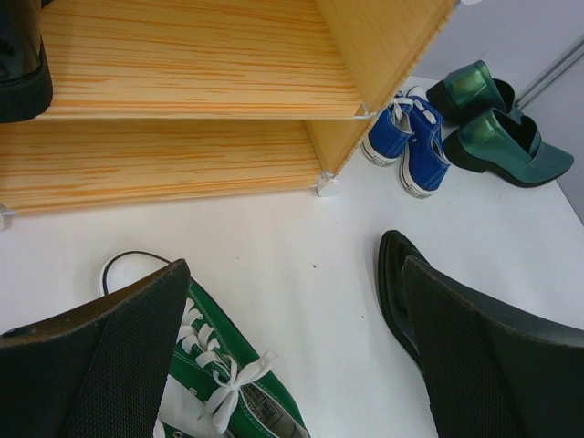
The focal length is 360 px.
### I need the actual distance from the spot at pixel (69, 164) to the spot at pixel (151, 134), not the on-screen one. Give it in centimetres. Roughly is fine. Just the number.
10

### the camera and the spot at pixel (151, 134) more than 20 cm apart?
yes

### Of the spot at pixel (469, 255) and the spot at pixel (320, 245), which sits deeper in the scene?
spot at pixel (469, 255)

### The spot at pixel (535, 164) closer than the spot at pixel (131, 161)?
no

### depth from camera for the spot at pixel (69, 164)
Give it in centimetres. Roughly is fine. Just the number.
41

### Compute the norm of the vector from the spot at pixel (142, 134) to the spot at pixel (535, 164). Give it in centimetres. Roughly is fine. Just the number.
68

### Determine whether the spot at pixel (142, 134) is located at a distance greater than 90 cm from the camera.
no

